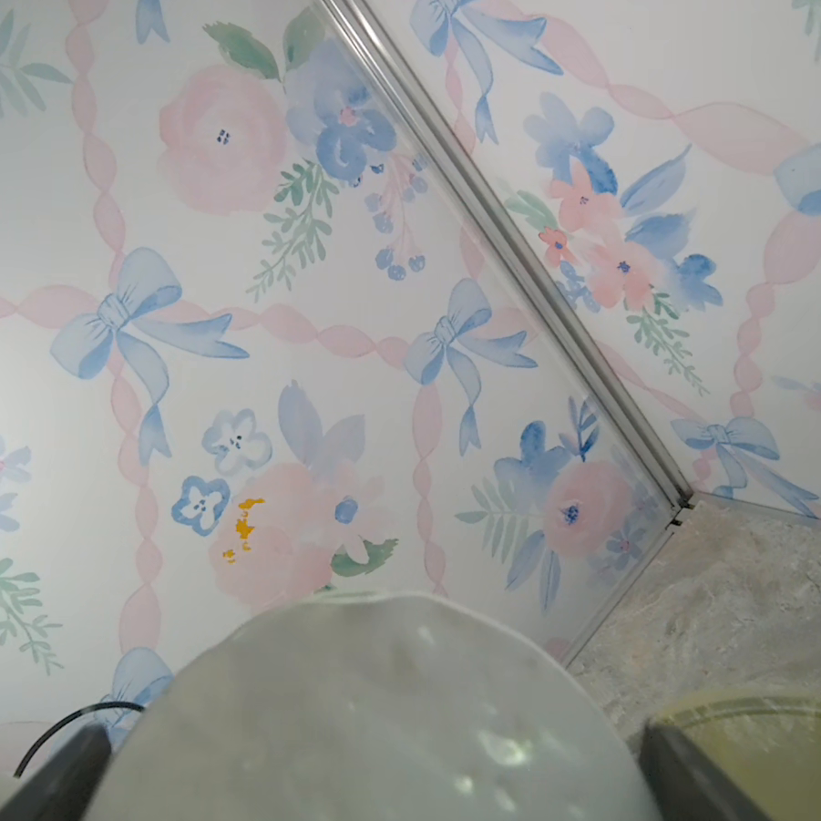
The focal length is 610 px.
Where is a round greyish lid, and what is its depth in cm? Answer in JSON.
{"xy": [360, 794], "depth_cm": 7.6}
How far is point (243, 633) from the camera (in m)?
0.085
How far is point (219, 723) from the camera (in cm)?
7.9
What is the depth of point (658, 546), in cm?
84.0
